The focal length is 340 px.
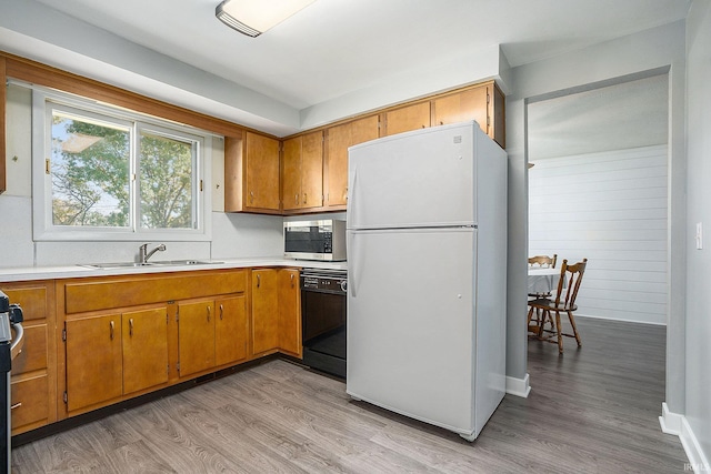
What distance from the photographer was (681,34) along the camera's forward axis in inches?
83.2

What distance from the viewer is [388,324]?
88.4 inches

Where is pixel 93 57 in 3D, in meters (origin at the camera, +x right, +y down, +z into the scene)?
(-1.64, -1.13, 2.16)

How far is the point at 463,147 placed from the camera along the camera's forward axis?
76.5 inches

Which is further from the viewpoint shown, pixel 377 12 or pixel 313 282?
pixel 313 282

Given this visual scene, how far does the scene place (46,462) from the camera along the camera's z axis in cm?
178

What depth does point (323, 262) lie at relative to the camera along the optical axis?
3.17m

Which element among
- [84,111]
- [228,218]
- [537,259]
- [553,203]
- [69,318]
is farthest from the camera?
[553,203]

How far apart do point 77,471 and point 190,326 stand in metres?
1.04

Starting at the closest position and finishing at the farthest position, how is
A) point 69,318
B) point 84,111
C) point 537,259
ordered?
1. point 69,318
2. point 84,111
3. point 537,259

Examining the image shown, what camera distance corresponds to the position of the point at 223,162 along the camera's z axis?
3.59 meters

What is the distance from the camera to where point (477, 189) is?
195 cm

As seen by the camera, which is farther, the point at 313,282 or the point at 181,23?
the point at 313,282

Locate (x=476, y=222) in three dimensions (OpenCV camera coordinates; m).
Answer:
(0.68, -0.08, 1.93)

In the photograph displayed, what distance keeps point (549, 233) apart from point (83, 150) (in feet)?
20.6

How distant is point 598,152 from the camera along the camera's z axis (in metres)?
5.39

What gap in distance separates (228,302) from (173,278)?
50 centimetres

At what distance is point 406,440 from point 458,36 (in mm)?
2571

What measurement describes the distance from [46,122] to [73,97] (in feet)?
0.86

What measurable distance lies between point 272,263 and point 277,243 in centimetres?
93

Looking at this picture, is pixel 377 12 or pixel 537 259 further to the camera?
pixel 537 259

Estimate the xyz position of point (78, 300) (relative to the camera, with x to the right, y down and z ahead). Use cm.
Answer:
(-169, 39, 210)

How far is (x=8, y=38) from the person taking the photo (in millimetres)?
1933
